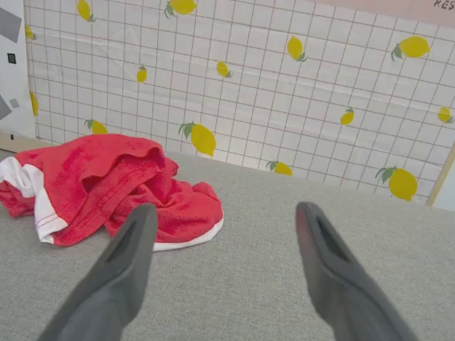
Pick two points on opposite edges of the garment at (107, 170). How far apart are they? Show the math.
Physical size ≈ 9.9 cm
Edges: (104, 228), (109, 135)
Apparent size = √((109 − 104)² + (228 − 135)²) = 93 px
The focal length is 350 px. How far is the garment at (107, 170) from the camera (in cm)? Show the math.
Distance = focal length × physical size / apparent size = 350 × 9.9 / 93 = 37.3 cm
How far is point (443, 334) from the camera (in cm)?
28.5
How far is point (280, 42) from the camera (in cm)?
91.0
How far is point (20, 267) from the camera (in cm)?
30.4
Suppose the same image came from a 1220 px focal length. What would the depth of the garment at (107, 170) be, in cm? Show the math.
Distance = focal length × physical size / apparent size = 1220 × 9.9 / 93 = 129.9 cm
